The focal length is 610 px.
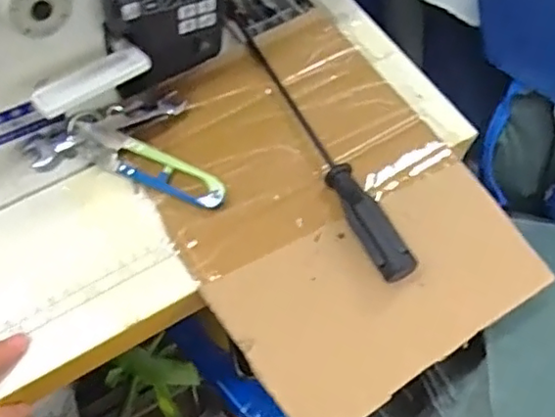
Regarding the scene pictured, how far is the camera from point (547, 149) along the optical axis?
60.0 centimetres

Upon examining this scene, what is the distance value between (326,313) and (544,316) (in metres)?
0.193

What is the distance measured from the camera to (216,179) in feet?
1.375

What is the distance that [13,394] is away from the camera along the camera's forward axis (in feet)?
1.157

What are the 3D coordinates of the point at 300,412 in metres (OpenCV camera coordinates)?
(0.014, 0.126, 0.369)

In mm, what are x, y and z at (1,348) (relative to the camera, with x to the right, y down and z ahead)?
(-167, 85, 355)

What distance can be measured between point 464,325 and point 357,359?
0.246ft

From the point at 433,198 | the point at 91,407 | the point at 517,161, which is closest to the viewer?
the point at 433,198

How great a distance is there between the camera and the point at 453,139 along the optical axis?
47.2cm

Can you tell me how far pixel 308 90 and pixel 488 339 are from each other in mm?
230

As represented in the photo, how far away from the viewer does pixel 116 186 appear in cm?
42.6

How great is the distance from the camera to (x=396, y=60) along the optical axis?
51.0 cm

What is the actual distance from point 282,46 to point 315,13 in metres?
0.046

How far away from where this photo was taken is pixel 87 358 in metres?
0.374

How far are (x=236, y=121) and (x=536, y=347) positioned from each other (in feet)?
0.927

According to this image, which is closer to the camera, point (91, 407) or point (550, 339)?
point (550, 339)

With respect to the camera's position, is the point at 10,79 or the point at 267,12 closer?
the point at 10,79

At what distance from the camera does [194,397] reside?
100.2 centimetres

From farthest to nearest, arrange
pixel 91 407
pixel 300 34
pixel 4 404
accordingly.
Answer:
pixel 91 407, pixel 300 34, pixel 4 404

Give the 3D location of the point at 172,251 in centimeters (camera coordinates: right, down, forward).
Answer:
(-7.1, 2.9, 40.8)

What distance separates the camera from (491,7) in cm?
50.8

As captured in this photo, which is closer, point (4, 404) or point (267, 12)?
point (4, 404)

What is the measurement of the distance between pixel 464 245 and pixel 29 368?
30.0 cm
